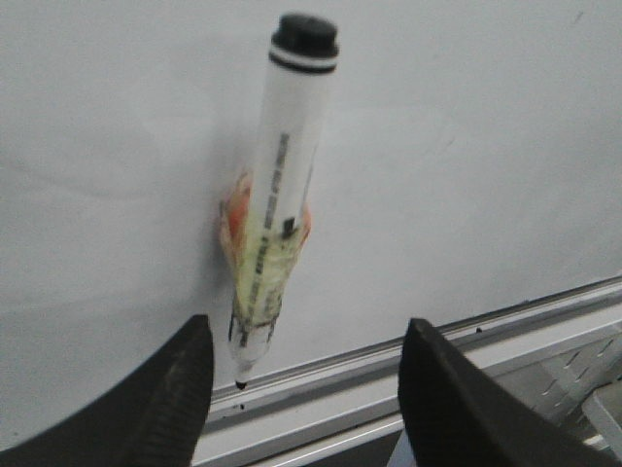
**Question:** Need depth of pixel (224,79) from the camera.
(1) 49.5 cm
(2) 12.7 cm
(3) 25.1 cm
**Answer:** 2

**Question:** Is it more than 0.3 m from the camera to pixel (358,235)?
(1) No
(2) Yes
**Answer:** 1

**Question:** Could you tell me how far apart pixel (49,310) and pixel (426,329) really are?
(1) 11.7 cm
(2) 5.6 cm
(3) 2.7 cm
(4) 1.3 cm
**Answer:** 1

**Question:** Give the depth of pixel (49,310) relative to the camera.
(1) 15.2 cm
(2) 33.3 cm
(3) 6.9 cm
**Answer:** 1

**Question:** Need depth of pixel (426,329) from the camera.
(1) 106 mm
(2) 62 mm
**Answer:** 1

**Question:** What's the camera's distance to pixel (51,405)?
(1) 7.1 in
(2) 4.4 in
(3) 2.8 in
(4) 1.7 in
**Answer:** 1

